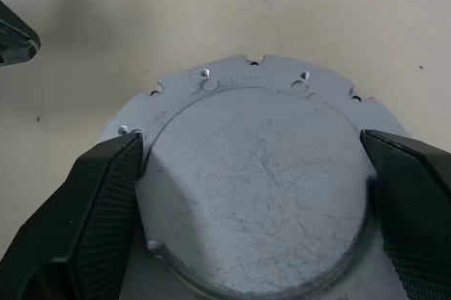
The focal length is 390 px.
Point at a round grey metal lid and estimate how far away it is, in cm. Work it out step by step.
Position in the image: (252, 190)
Opposite edges: (115, 118), (363, 221)
Span in pixels = sqrt((363 - 115)**2 + (221 - 118)**2) = 269 px
Real span ~ 6.7 cm
Depth = focal length * real span / span in pixels = 390 * 6.7 / 269 = 9.7 cm
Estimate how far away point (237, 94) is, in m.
0.103
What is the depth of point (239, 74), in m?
0.110
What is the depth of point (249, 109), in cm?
10.0
